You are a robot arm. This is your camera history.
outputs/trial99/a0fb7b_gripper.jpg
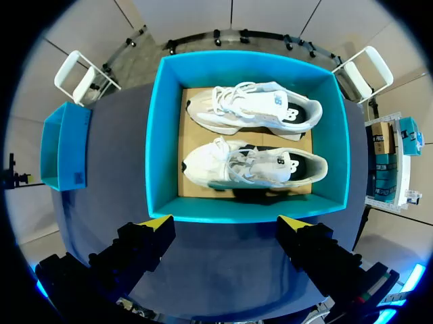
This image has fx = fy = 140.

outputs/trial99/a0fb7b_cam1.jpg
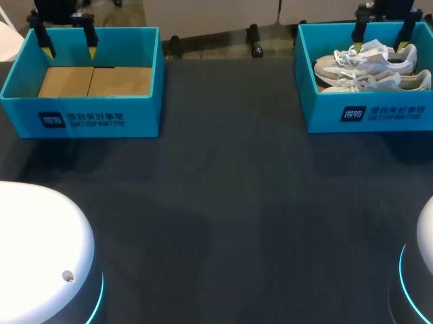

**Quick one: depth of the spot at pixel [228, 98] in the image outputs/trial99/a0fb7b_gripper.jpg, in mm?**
240 mm

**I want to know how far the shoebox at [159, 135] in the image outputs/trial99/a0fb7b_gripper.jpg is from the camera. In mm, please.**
229 mm

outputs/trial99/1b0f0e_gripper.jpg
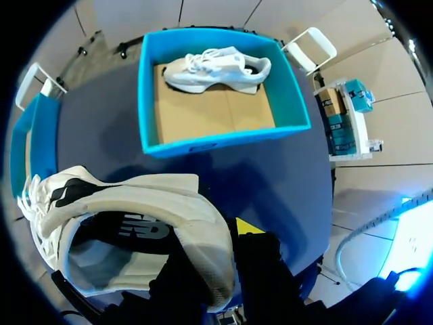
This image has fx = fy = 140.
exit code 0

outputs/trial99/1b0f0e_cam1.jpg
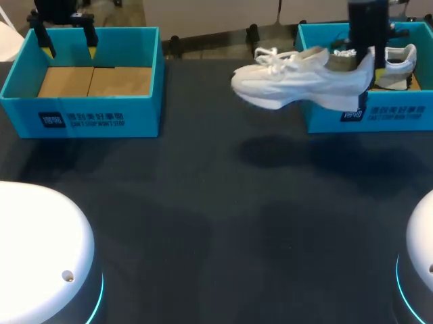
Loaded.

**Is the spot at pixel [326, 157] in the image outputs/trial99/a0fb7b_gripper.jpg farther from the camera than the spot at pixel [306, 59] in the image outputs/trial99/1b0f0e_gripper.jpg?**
No

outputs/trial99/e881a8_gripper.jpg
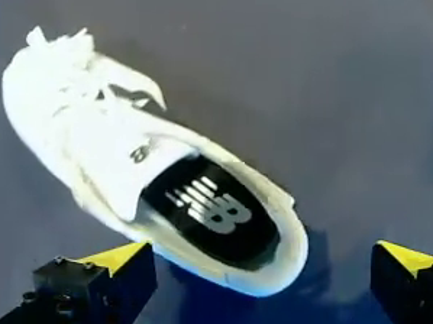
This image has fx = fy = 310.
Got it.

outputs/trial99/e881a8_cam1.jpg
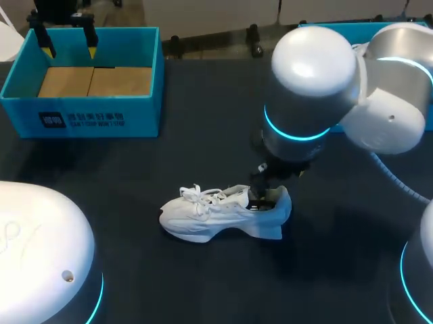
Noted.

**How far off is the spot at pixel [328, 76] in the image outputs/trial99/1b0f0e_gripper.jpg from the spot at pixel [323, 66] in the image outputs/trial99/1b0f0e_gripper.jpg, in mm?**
189 mm

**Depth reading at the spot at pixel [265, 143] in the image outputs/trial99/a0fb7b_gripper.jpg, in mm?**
337 mm

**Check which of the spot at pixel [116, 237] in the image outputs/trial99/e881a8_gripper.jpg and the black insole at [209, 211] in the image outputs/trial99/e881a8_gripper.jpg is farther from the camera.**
The spot at pixel [116, 237] in the image outputs/trial99/e881a8_gripper.jpg

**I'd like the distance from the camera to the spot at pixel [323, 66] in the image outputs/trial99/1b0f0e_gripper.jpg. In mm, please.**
1474 mm

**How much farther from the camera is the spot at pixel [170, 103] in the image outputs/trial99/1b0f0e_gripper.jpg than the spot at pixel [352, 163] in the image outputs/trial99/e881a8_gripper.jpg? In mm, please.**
73 mm

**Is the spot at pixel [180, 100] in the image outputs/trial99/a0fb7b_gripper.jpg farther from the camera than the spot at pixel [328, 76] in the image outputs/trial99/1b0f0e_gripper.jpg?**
No

